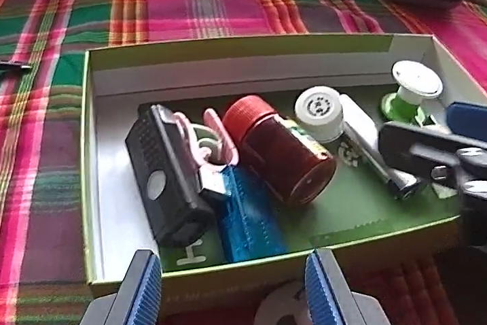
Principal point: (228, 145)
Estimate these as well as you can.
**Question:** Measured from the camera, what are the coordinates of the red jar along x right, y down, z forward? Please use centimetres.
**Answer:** (2.7, 0.4, 18.9)

